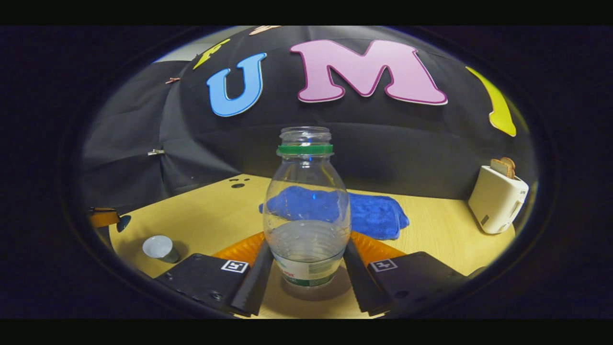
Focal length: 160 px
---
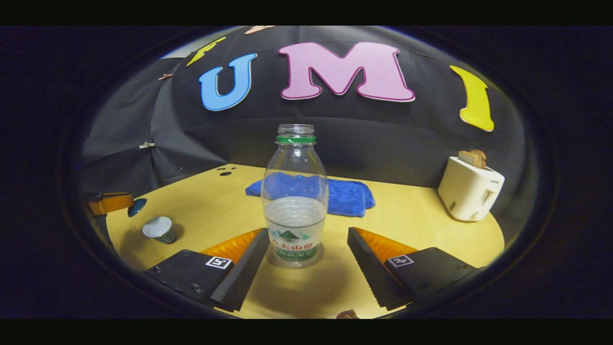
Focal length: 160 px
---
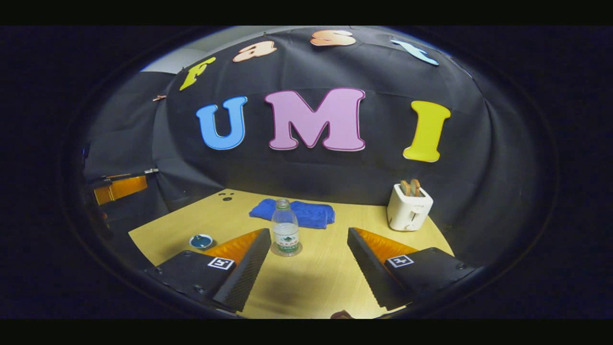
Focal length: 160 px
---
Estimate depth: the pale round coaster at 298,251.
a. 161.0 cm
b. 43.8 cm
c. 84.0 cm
b.

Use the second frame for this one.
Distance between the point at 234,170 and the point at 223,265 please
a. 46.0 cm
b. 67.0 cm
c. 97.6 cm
b.

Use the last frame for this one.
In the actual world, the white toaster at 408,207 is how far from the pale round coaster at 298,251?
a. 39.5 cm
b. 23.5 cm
a.

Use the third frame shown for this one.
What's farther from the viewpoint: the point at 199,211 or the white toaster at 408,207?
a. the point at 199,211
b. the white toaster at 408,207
a.

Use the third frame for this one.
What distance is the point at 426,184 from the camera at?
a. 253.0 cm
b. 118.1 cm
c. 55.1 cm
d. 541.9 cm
c.

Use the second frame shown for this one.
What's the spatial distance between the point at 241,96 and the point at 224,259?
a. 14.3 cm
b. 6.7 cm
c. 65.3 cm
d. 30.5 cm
c.

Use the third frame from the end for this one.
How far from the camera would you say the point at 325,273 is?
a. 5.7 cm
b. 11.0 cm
b.

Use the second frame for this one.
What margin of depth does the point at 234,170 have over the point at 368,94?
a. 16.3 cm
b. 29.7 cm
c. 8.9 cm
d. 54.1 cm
b.

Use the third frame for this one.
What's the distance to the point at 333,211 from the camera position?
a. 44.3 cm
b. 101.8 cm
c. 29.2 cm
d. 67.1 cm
d.

